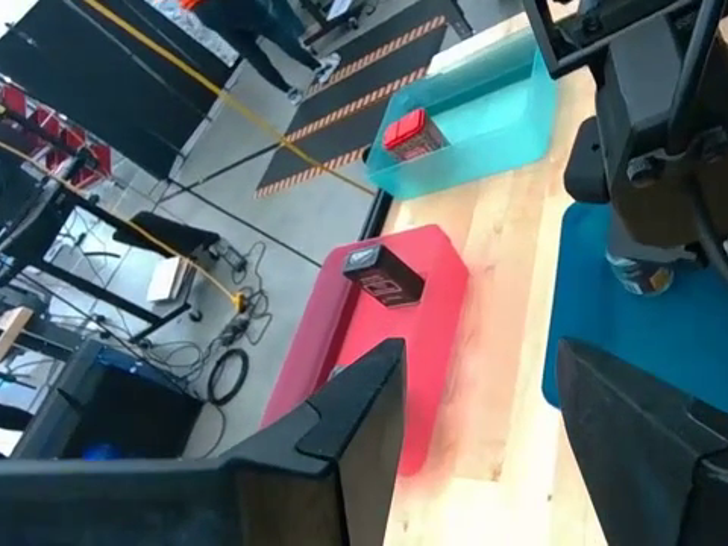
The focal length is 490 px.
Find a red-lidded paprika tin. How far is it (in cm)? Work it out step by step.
Position in the image: (413, 135)
Opposite edges: (389, 152), (434, 124)
Apparent span = √((434 - 389)² + (152 - 124)²) = 53 px
True span ≈ 7.0 cm
Depth = focal length · true span / apparent span = 490 · 7.0 / 53 = 64.7 cm
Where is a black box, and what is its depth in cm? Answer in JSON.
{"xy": [375, 267], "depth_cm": 53.2}
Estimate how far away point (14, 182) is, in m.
2.524
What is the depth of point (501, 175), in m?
0.613
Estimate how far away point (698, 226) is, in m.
0.199
